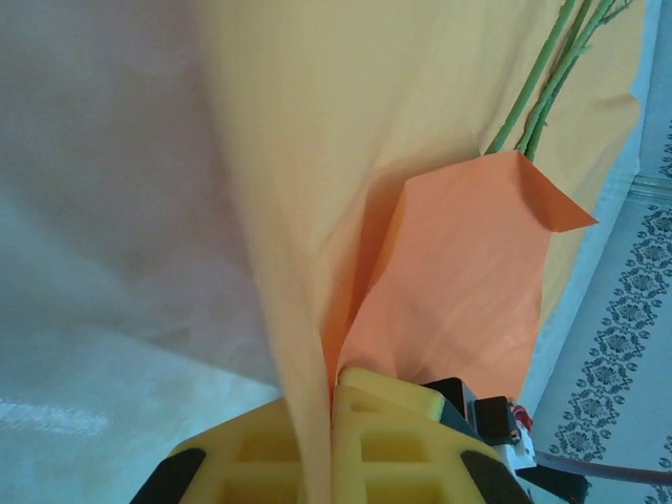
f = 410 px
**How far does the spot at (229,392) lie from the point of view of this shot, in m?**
0.142 m

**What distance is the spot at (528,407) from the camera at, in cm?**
62.6 cm

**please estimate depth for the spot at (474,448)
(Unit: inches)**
2.5 in

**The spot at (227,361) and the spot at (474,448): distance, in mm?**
92 mm

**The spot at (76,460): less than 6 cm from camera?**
no

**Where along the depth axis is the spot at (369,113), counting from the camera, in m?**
0.148 m

